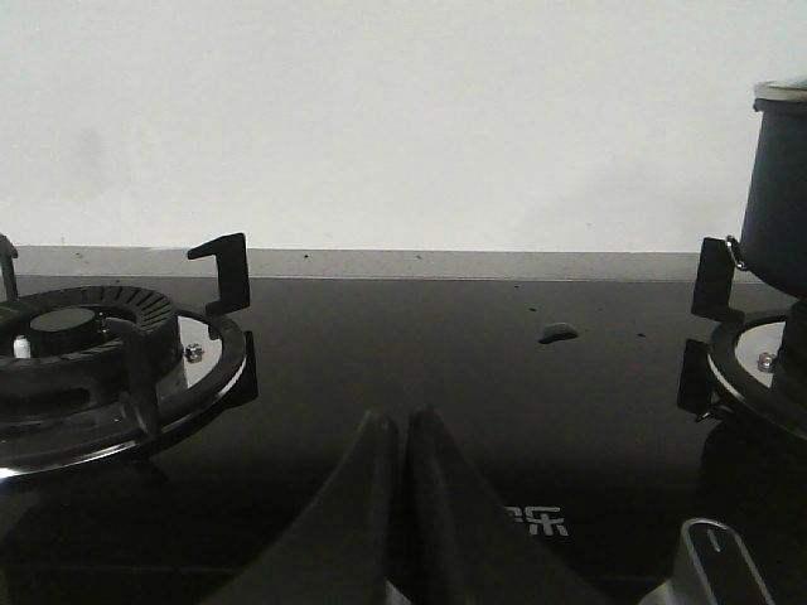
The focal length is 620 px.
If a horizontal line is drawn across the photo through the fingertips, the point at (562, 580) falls below it.
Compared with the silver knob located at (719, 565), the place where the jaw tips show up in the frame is higher.
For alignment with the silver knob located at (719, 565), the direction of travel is right.
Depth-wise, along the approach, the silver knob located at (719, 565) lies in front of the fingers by 2.4cm.
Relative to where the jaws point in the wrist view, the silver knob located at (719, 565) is 5.1cm down.
